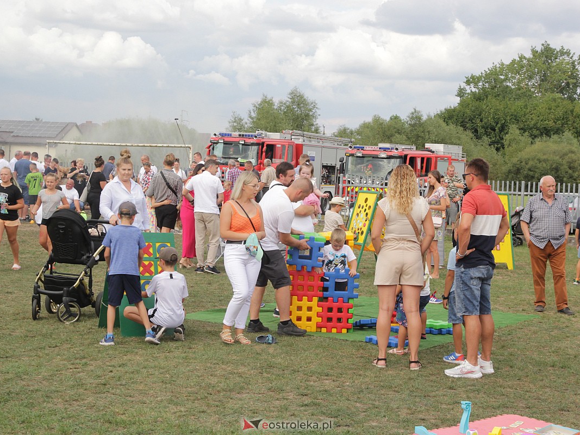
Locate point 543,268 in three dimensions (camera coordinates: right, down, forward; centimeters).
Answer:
(372, 75, 1007)

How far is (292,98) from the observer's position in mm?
70377

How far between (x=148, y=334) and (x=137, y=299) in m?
0.39

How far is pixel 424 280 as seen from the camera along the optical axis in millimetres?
7265

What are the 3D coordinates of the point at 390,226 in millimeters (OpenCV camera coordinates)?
(956, 86, 6552)

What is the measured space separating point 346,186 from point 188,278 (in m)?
13.6

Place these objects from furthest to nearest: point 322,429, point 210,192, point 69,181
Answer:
point 69,181 > point 210,192 > point 322,429

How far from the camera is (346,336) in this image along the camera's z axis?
7918mm

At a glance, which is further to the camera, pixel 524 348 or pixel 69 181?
pixel 69 181

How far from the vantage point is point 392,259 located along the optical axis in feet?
21.4

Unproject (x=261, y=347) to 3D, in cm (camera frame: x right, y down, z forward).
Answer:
(-30, 136, 718)

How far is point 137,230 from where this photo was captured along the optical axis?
284 inches

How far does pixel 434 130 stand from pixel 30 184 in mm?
43678

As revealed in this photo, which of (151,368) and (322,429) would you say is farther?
(151,368)

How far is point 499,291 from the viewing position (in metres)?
11.7

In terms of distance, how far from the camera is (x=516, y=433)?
411 centimetres

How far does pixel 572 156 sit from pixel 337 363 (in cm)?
4400

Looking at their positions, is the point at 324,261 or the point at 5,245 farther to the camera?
the point at 5,245

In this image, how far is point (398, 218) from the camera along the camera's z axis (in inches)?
256

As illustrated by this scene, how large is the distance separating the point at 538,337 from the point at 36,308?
19.5 feet

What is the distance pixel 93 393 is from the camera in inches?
213

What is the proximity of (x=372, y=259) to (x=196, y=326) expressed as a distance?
25.7 feet

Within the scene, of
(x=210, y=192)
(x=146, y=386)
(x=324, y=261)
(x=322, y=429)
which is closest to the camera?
(x=322, y=429)
